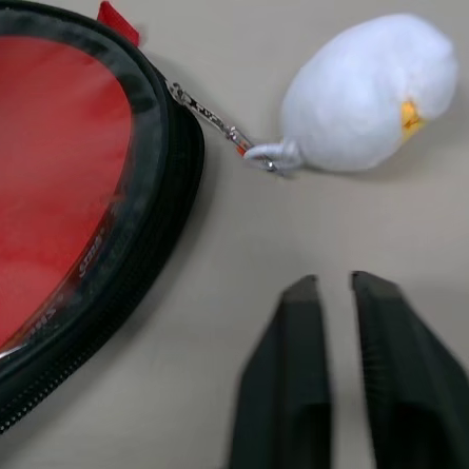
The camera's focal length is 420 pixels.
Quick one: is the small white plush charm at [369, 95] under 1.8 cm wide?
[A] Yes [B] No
[B]

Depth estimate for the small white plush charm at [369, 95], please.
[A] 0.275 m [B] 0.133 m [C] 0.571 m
[B]

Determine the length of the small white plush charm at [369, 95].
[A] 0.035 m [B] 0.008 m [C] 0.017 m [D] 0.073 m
[D]

